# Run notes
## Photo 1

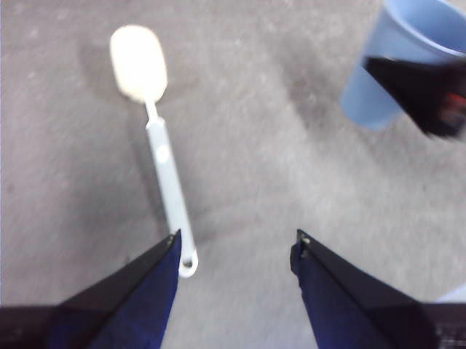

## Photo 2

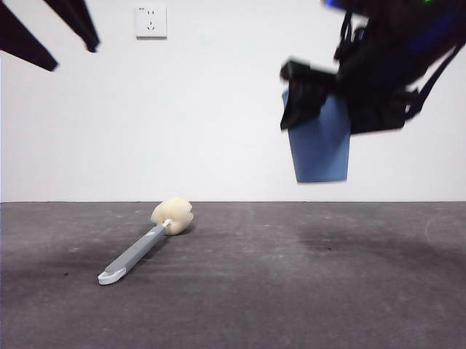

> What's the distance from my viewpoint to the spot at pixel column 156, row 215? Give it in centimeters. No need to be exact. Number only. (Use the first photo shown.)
33
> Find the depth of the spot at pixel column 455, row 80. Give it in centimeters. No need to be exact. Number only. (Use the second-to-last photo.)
26
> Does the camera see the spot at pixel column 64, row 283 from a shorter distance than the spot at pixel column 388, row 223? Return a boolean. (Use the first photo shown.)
True
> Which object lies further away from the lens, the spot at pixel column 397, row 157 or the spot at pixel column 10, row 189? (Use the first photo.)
spot at pixel column 397, row 157
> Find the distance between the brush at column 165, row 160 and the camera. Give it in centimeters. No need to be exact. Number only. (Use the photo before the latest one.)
34
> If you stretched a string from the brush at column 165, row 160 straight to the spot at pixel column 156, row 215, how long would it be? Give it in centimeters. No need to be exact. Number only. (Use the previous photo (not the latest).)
6
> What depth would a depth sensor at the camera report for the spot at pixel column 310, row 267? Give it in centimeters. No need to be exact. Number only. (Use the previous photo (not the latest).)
11
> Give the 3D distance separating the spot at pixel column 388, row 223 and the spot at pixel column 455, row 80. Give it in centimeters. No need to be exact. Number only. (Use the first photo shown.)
20
